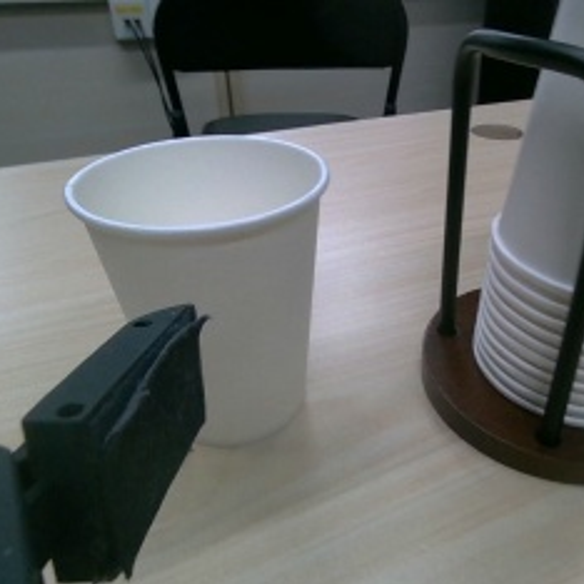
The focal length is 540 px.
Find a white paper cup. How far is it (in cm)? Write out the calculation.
Location: (193, 205)
Opposite edges: (173, 141), (304, 391)
Apparent size = sqrt((304 - 173)^2 + (391 - 141)^2) = 282 px
True size ≈ 10.0 cm
Distance from the camera = focal length * true size / apparent size = 540 * 10.0 / 282 = 19.1 cm
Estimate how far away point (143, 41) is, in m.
1.298
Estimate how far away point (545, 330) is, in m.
0.171
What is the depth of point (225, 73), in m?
1.442
